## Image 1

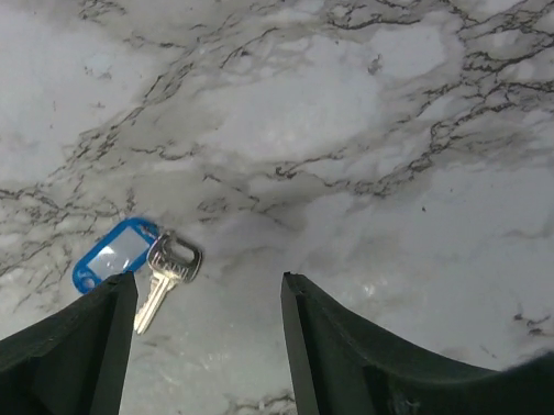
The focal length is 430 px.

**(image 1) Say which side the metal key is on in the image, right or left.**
Left

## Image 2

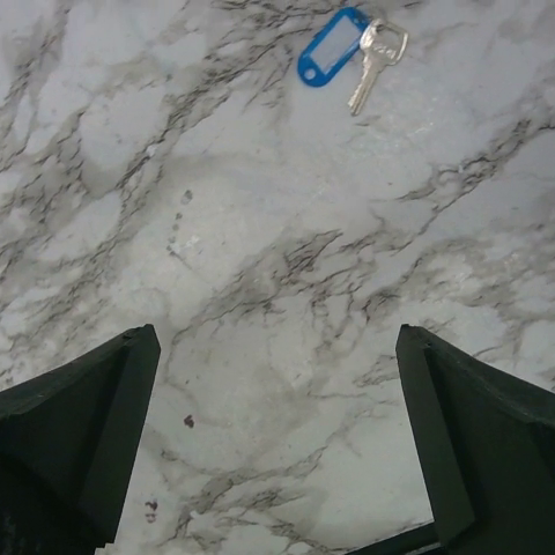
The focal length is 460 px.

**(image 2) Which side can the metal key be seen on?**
Right

